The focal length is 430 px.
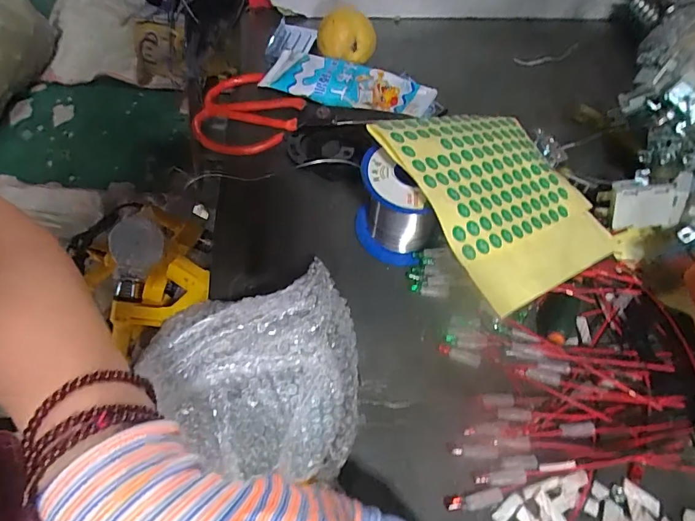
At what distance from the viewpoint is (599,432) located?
0.252m

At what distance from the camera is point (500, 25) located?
1.636 ft

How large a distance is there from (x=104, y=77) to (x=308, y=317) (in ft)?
6.338

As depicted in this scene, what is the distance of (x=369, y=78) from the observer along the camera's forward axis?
387mm

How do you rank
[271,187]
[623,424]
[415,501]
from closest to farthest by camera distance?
[415,501] → [623,424] → [271,187]

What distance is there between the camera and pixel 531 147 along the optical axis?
34.1 centimetres

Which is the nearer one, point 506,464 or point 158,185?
point 506,464

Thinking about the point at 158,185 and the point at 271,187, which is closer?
the point at 271,187

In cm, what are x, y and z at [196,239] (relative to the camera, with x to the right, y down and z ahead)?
(-40.0, -5.6, 114.8)

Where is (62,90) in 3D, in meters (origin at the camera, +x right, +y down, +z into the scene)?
(-1.109, -0.664, 1.687)

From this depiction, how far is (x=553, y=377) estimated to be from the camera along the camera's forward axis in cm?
26.9

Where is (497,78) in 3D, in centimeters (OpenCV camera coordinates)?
(16.3, -19.7, 47.0)

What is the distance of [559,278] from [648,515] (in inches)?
5.33

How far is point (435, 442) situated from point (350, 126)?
25.8cm

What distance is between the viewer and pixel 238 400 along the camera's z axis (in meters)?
0.235

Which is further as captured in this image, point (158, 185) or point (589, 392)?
point (158, 185)

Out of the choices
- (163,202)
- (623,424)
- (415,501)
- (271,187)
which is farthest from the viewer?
(163,202)

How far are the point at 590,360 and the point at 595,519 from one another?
0.088m

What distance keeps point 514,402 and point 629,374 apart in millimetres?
76

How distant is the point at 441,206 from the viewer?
254 mm

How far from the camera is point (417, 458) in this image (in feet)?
0.796

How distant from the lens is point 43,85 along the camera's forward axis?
1.646 metres
